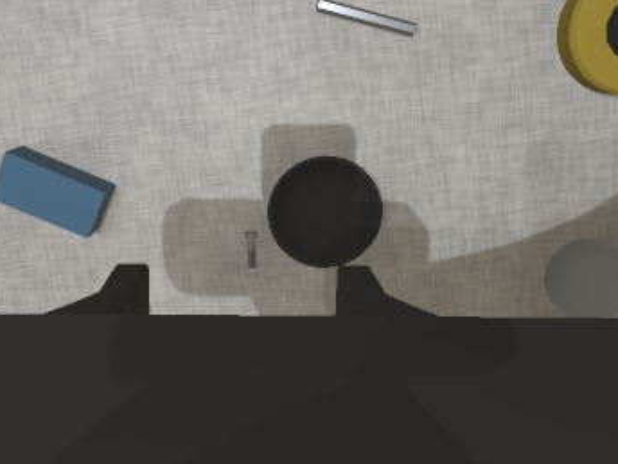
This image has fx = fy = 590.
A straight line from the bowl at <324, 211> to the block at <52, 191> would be 20 cm long.
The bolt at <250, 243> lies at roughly 44 cm from the camera.
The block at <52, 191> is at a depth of 40 cm.
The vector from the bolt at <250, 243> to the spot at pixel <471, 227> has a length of 17 cm.
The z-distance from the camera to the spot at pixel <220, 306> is 46 cm.
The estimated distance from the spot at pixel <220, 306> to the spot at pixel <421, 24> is 26 cm.
